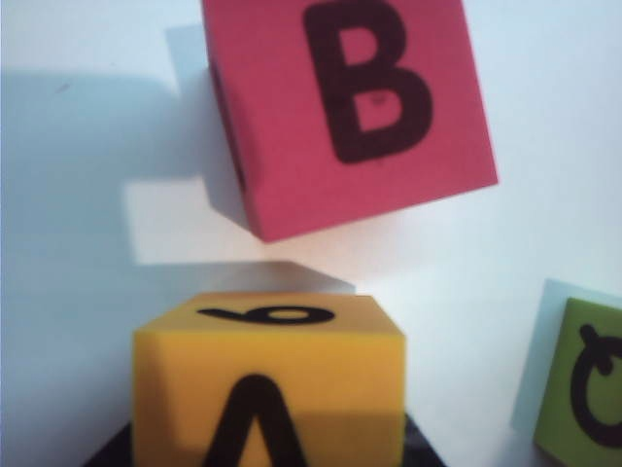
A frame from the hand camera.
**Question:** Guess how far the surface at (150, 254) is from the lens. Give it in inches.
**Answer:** 5.0

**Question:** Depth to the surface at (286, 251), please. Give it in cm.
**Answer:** 13.4

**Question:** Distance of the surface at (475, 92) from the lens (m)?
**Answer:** 0.090

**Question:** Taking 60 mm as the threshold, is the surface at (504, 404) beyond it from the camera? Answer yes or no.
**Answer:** Yes

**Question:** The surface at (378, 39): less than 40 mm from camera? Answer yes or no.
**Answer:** No

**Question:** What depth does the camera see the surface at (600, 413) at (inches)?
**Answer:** 5.2

